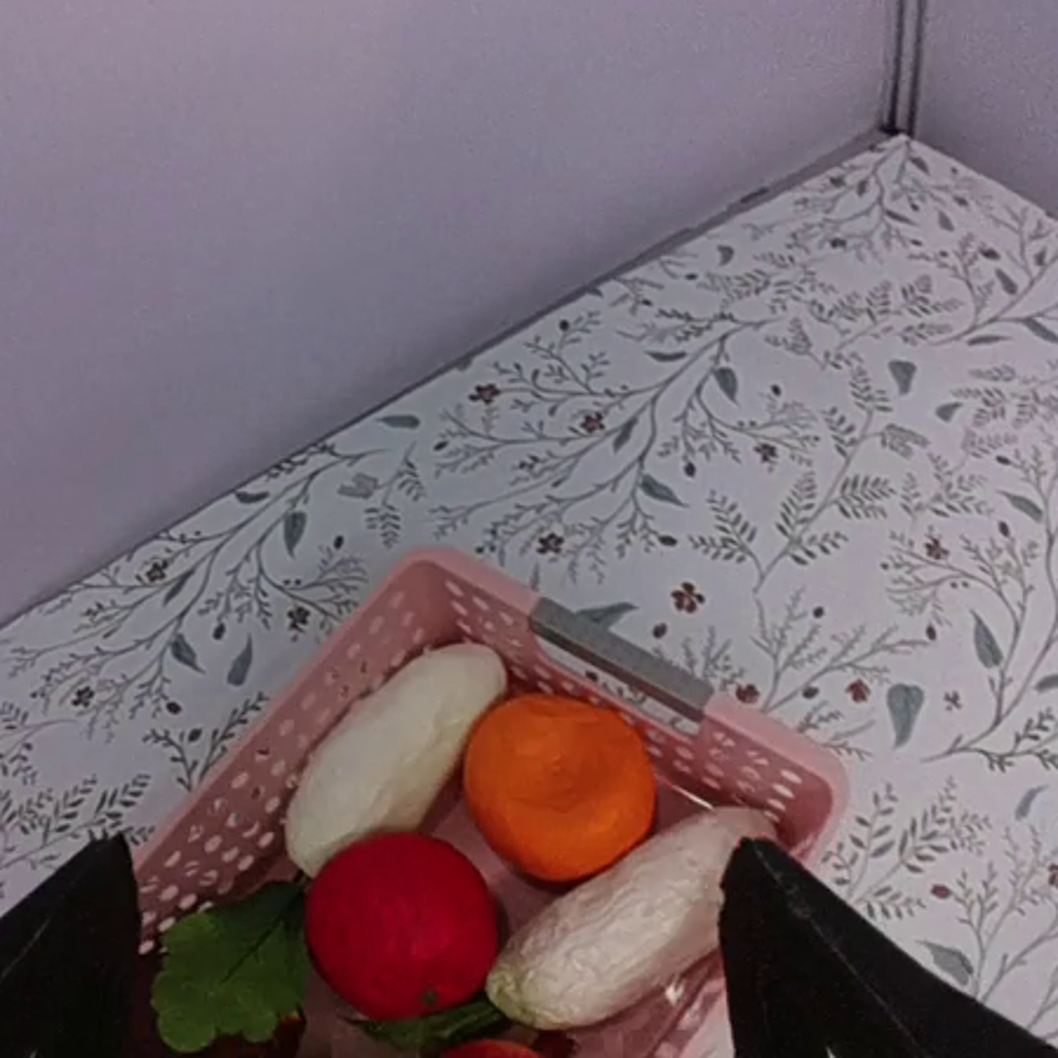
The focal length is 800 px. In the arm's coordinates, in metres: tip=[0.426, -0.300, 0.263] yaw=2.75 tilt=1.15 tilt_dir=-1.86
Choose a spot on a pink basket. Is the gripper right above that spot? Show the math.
Pink basket: pixel (720, 753)
Going straight down, the gripper lands at: (553, 985)
Gap right in the image: about 0.070 m
Gap up in the image: about 0.081 m
Image right, in the arm's axes = (cos(yaw), sin(yaw)) = (cos(2.75), sin(2.75)) = (-0.924, 0.382)
Image up, in the arm's axes = (-sin(yaw), cos(yaw)) = (-0.382, -0.924)
Move = gap right * image right + gap up * image up = 0.070 * (-0.924, 0.382) + 0.081 * (-0.382, -0.924) = (-0.096, -0.048) m
Target = tip + move = (0.426, -0.300) + (-0.096, -0.048) = (0.330, -0.348) m
Length of the move = sqrt((-0.096)^2 + (-0.048)^2) = 0.107 m
Lined up (within 0.02 m)? 0.107 >= 0.02, so no
